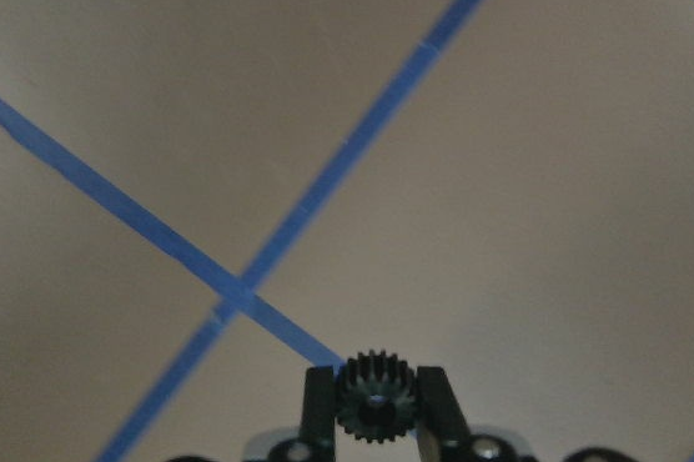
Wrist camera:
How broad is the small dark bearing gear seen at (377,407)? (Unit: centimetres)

roughly 1.9cm

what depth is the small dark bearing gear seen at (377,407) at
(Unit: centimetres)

It's about 14.4cm away.

